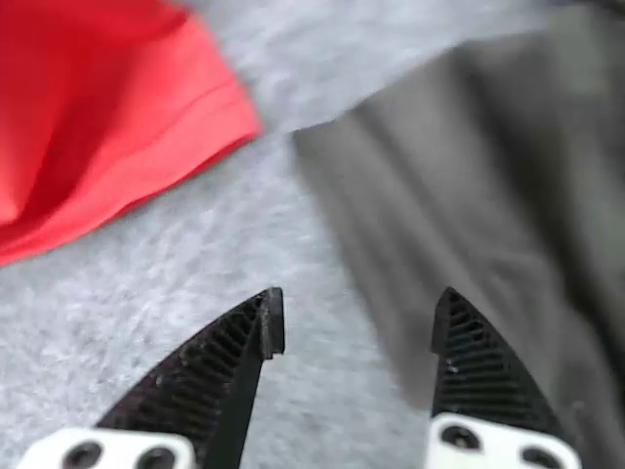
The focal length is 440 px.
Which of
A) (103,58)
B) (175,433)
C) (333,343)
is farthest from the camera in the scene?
(333,343)

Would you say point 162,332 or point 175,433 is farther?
point 162,332

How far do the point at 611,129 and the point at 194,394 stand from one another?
0.501 ft

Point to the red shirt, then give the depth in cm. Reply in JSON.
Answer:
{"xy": [88, 118], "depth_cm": 13.6}

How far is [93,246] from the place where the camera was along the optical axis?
0.485 ft

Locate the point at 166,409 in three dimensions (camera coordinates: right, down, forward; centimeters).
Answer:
(-2.5, 3.4, 8.4)

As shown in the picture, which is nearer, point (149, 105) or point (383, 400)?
point (149, 105)

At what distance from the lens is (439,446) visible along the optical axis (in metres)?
0.071

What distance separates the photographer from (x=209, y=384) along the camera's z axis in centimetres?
9.0

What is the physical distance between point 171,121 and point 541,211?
0.126m

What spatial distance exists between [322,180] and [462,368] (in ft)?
0.246

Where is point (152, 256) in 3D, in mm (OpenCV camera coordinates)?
(-49, 9, 149)

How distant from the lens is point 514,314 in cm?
15.9

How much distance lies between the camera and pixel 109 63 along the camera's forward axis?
133mm

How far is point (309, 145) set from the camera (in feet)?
0.473

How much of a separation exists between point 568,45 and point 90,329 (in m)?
0.184

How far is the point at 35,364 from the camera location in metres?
0.156

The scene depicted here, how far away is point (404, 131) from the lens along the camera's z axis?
145 mm
